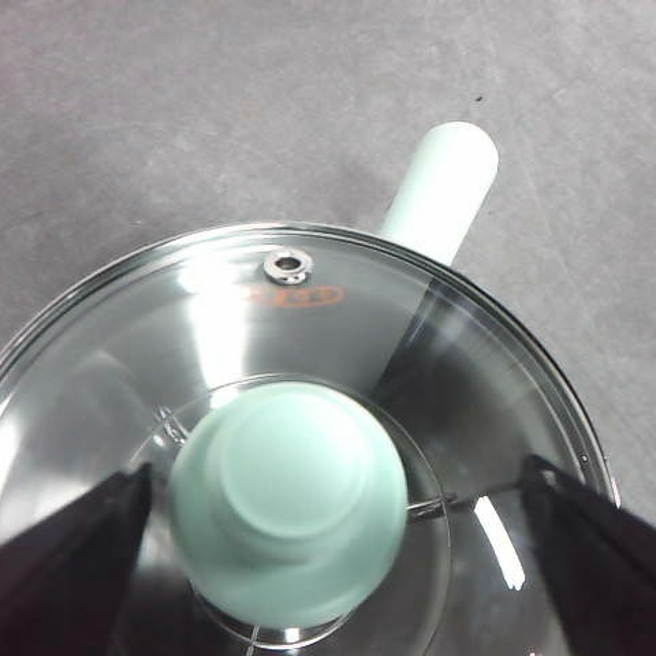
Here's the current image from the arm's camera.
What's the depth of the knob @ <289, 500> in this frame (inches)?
4.3 in.
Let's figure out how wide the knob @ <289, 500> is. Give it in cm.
4.7 cm.
